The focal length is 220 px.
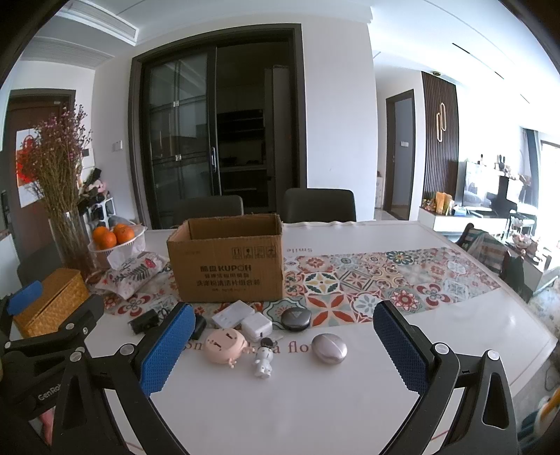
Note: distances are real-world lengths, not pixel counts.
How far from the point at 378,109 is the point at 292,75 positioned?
2.631 m

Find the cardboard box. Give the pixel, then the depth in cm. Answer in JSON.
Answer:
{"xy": [228, 263], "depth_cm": 40.5}

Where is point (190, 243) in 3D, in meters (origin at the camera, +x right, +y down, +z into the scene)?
(-0.177, 0.004, 0.384)

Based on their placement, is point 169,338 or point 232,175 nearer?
point 169,338

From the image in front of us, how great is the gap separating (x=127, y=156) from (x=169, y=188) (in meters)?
0.553

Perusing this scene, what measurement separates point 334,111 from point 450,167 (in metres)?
2.147

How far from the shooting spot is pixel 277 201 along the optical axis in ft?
6.349

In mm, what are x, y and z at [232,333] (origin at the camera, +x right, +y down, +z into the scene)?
(-83, 150, 324)

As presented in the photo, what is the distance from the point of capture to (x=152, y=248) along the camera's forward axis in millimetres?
715

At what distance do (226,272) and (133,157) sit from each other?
1.831 m

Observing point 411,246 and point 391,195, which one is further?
point 391,195

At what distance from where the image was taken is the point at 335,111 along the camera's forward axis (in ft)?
4.656

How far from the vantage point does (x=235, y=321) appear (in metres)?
0.373

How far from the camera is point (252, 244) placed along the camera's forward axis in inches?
15.47

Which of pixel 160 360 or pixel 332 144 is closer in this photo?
pixel 160 360

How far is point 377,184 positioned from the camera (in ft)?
11.664

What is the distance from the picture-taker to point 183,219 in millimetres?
953

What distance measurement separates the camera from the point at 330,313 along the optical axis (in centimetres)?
40.9
